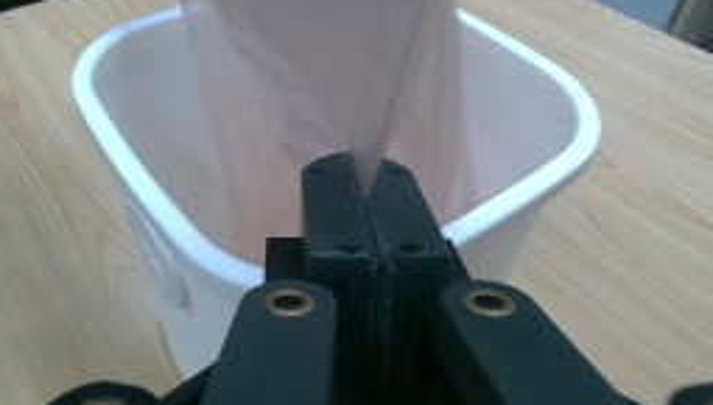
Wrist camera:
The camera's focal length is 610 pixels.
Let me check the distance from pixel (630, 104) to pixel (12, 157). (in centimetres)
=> about 42.2 cm
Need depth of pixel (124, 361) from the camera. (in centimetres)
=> about 27.6 cm
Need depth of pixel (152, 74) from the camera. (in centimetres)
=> about 19.4 cm
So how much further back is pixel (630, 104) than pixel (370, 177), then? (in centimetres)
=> about 34.0 cm
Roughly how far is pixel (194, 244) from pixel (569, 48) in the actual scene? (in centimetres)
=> about 45.3 cm
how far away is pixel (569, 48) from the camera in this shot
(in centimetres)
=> about 49.7 cm
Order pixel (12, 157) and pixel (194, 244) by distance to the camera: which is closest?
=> pixel (194, 244)
